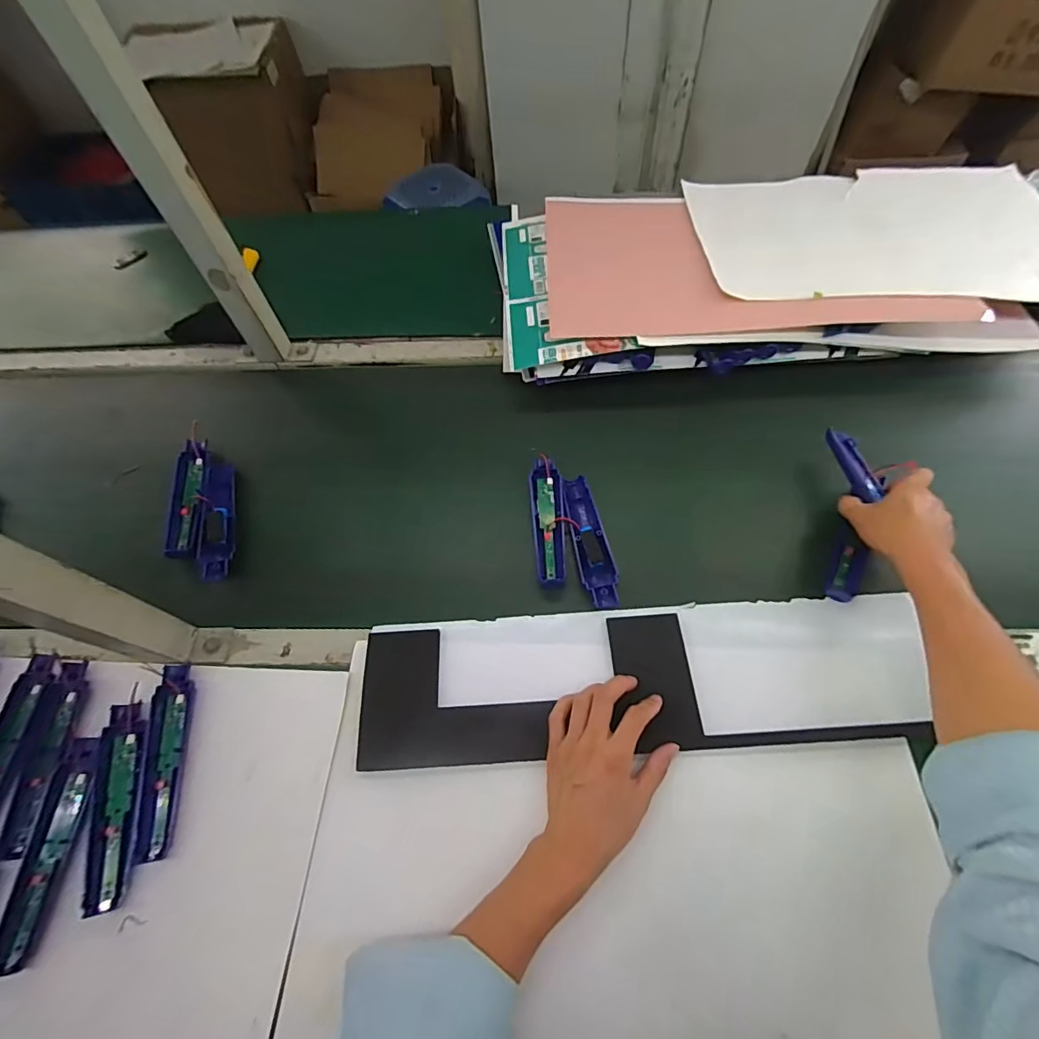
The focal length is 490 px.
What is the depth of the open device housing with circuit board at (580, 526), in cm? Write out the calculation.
Opposite edges: (541, 456), (615, 608)
Actual size: about 20.0 cm
Apparent size = sqrt((615 - 541)^2 + (608 - 456)^2) = 169 px
Distance from the camera = focal length * actual size / apparent size = 490 * 20.0 / 169 = 58.0 cm
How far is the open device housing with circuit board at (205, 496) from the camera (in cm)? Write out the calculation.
Opposite edges: (192, 429), (219, 581)
Actual size: about 19.2 cm
Apparent size = sqrt((219 - 192)^2 + (581 - 429)^2) = 154 px
Distance from the camera = focal length * actual size / apparent size = 490 * 19.2 / 154 = 61.1 cm
